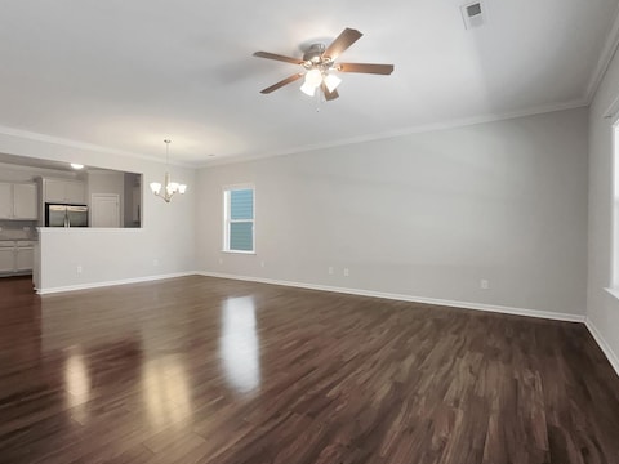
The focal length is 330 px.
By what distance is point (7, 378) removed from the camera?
88.4 inches

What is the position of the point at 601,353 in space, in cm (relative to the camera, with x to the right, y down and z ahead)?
(264, 112, 328)

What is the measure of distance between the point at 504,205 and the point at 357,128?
234 centimetres

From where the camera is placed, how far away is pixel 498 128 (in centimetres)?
478

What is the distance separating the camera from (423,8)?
2437mm

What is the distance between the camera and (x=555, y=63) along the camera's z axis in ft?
11.1

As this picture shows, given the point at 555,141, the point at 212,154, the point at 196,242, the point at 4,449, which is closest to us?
the point at 4,449

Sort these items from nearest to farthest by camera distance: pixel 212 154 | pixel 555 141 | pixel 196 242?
1. pixel 555 141
2. pixel 212 154
3. pixel 196 242

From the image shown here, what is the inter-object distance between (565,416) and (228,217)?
667 centimetres

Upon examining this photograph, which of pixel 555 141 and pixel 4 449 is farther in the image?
pixel 555 141

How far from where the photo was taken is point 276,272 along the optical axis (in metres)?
6.80

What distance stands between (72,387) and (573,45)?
4.87 m

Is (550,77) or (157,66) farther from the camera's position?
(550,77)

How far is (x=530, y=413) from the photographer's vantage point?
219cm

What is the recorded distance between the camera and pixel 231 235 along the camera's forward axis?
25.0 ft

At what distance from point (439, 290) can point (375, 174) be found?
211 cm

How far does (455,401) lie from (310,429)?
105 cm

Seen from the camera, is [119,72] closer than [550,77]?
Yes

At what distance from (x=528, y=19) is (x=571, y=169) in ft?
8.13

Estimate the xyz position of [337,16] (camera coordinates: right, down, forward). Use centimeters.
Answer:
(18, -158, 245)

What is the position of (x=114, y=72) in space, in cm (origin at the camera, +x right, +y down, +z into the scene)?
(-197, -160, 311)

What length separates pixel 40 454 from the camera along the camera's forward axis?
4.94ft

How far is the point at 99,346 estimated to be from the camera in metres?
3.00
